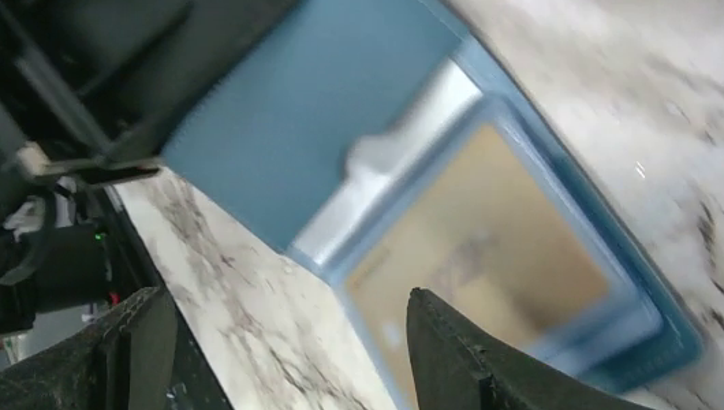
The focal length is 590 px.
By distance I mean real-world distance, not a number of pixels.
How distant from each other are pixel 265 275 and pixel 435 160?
12.6cm

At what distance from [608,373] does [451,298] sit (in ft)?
0.17

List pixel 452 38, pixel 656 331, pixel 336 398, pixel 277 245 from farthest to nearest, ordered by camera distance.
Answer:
pixel 336 398, pixel 277 245, pixel 452 38, pixel 656 331

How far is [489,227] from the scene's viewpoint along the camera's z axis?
17.7 centimetres

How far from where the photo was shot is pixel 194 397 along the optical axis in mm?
372

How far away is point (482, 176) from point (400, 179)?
1.25 inches

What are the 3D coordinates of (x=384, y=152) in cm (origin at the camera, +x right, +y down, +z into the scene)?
(0.7, -1.7, 19.9)

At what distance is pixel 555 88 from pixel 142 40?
0.13 m

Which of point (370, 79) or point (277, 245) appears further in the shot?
point (277, 245)

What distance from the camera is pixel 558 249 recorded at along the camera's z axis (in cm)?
16.0

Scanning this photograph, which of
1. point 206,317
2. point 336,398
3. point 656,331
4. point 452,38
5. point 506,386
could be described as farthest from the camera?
point 206,317

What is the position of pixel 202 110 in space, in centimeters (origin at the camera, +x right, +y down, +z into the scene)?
(-5.6, -3.3, 20.4)

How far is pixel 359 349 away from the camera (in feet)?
0.77

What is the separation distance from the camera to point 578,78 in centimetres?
15.5

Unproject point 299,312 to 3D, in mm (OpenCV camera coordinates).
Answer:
(-28, 48, 265)

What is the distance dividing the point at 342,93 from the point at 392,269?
2.46 inches

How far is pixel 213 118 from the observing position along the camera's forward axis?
20.5cm

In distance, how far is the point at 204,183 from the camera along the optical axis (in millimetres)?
212

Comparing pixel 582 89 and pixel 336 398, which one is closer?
pixel 582 89

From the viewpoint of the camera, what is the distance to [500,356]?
0.321ft

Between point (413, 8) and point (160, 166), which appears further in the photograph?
point (160, 166)

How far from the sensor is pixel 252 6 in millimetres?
189
